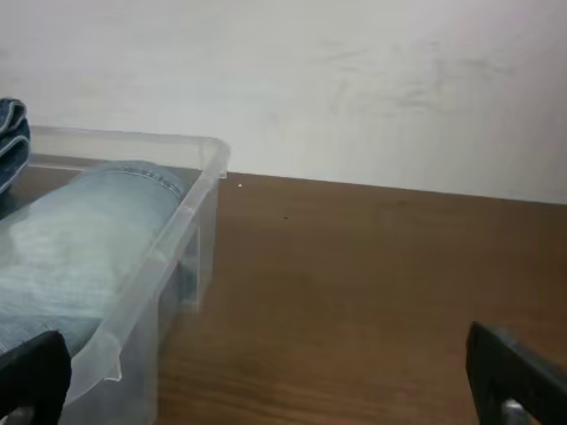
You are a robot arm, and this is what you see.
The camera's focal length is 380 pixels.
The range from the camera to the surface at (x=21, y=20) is 22 inches.
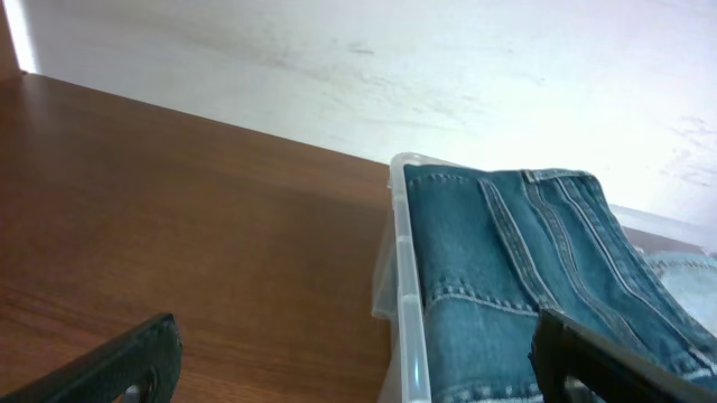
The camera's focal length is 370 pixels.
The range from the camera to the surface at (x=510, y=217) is 11 inches.
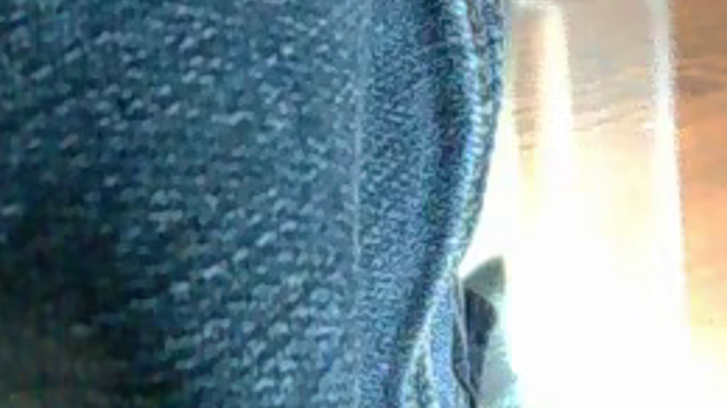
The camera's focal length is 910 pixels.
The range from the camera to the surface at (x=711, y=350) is 24 inches.
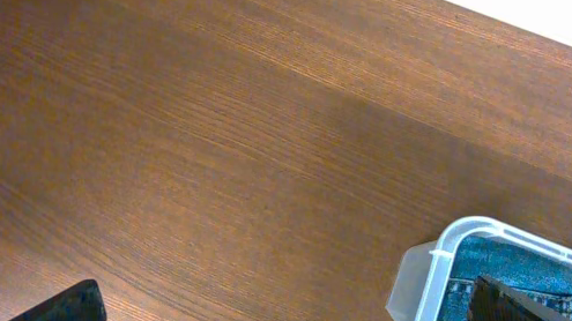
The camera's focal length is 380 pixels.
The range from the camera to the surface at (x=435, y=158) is 15 inches.
